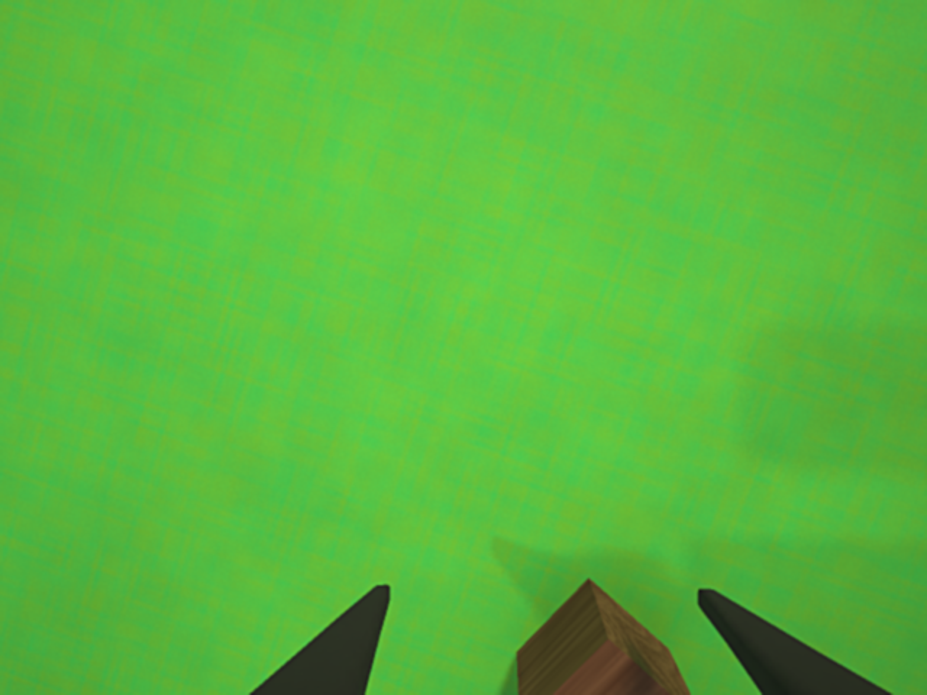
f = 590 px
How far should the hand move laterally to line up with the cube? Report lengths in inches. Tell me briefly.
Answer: Best guess: 0.6 in to the right.
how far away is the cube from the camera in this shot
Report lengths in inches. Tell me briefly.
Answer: Roughly 5.6 in.
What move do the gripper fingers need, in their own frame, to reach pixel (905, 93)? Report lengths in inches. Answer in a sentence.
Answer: You'd move 4.0 in to the right, 4.6 in up and 1.7 in forward.
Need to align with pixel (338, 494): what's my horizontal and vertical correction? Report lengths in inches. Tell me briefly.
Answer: Roughly 2.2 in to the left and 0.2 in up.
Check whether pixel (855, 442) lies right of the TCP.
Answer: Yes
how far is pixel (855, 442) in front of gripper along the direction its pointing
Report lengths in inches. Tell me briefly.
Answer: Approximately 1.7 in.
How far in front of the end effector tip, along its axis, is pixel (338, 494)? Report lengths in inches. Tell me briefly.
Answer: Something like 2.0 in.
